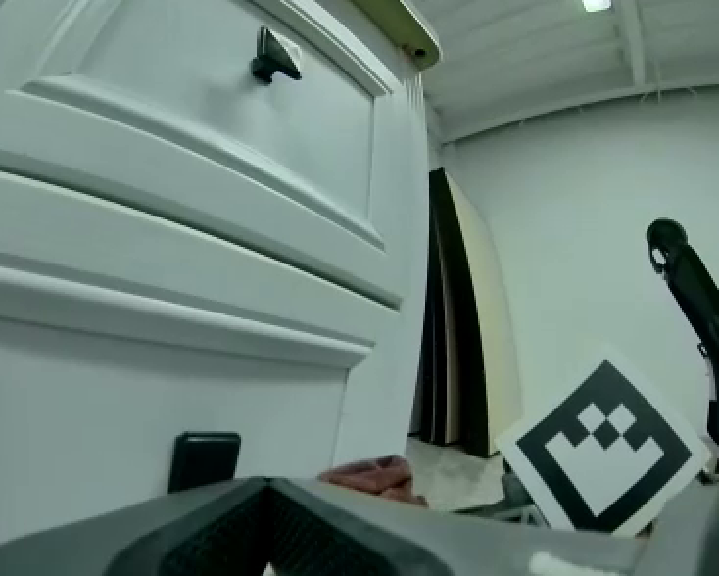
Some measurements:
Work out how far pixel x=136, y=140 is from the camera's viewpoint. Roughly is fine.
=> Around 91 mm.
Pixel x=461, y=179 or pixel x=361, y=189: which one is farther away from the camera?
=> Pixel x=461, y=179 is deeper.
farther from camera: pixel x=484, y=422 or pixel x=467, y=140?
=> Looks like pixel x=467, y=140.
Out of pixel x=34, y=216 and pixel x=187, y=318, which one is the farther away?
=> Pixel x=187, y=318, it's more distant.
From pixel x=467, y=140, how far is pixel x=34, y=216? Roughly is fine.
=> Roughly 3428 mm.
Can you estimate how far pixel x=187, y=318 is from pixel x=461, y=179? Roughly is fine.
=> It comes to 3150 mm.
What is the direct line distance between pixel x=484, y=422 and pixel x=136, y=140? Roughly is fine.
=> Somewhere around 1864 mm.
